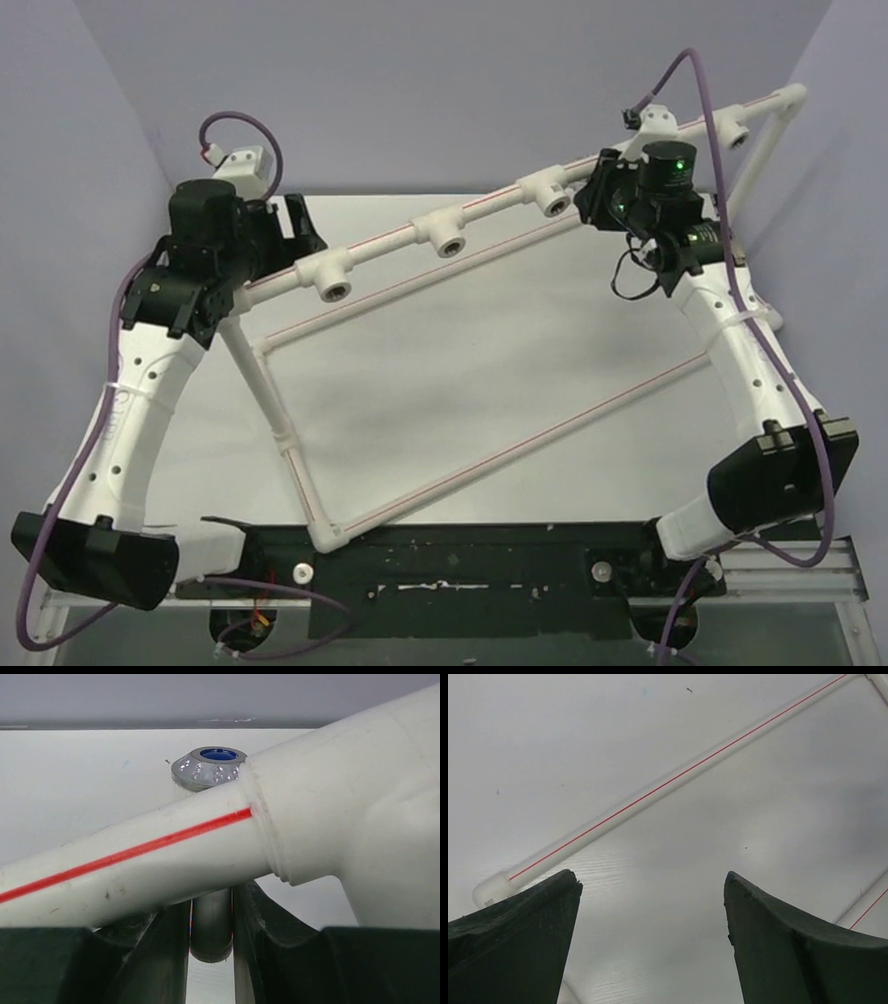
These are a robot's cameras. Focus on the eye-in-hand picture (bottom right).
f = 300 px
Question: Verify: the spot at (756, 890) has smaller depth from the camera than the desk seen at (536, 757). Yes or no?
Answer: yes

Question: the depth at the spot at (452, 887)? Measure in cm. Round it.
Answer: 39 cm

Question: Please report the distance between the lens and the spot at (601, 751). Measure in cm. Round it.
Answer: 48 cm

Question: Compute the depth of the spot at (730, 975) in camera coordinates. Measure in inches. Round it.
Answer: 18 in

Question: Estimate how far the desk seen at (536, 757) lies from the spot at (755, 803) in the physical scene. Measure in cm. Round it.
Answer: 37 cm

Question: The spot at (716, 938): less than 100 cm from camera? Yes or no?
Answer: yes

